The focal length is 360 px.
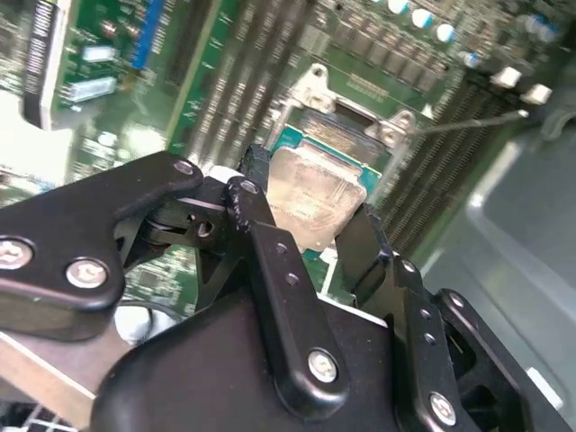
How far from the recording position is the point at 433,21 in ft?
0.587

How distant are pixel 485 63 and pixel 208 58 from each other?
0.449 ft

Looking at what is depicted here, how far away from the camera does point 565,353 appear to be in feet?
0.452

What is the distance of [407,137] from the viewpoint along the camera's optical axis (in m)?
0.205

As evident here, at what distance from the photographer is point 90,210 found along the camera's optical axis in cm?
7.2

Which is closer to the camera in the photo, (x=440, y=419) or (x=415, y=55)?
(x=440, y=419)

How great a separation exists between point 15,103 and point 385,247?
20.1 centimetres

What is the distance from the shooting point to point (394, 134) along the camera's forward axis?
198 millimetres

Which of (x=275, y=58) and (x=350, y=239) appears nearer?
(x=350, y=239)

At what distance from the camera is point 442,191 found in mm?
219

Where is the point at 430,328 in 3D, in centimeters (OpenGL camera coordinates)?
(3.6, -2.8, -8.8)

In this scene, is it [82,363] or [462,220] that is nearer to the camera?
[82,363]

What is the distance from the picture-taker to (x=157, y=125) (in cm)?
20.0

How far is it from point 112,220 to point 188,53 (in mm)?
136

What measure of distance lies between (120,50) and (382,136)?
0.137 metres

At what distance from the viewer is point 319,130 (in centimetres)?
20.0

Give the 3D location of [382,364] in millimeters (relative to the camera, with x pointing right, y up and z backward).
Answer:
(21, -33, -79)

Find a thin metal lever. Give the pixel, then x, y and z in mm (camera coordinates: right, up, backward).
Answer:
(483, 122), at (112, 52, -201)
